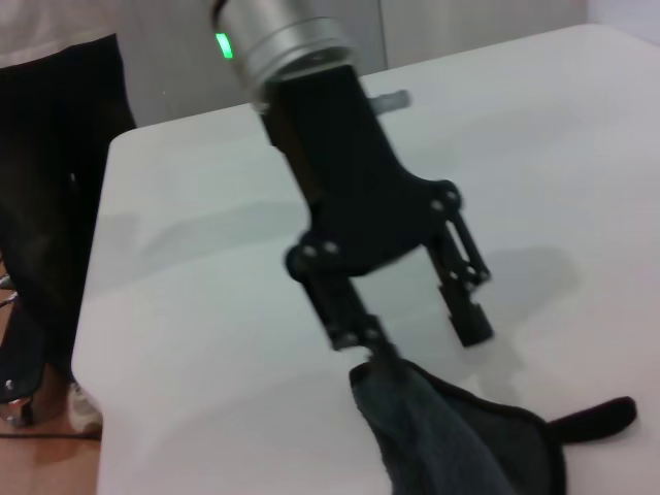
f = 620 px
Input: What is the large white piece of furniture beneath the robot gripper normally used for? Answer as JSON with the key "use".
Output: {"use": "holding or working on objects placed on its flat surface"}
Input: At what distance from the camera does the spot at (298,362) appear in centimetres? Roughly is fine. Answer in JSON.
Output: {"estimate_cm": 37}
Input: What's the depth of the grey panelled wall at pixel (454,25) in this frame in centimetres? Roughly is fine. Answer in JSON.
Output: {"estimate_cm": 146}
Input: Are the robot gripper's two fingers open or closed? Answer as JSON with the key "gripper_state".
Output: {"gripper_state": "open"}
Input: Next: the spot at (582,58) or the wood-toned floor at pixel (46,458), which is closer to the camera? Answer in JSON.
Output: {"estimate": "spot at (582,58)"}
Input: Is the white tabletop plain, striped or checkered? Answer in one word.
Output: Plain
